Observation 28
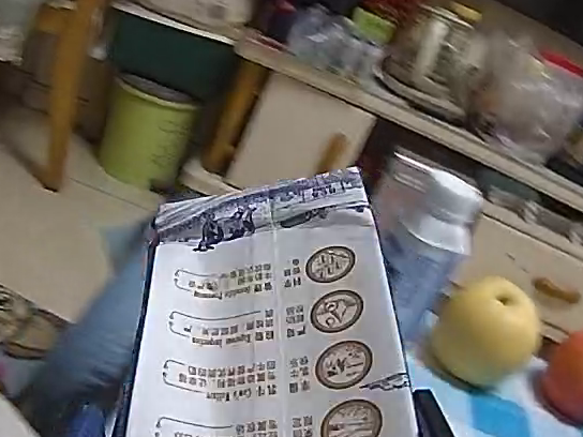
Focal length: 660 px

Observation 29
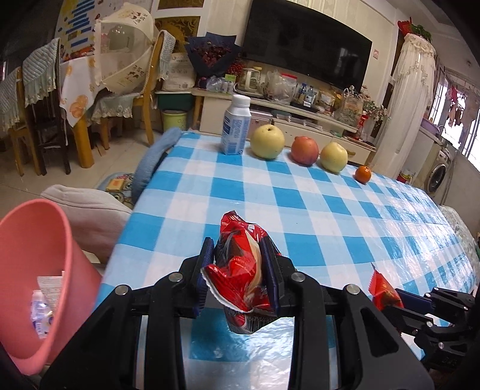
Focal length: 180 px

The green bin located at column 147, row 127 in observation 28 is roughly 21 cm across.
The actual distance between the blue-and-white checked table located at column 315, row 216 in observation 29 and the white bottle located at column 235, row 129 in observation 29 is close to 24 cm.
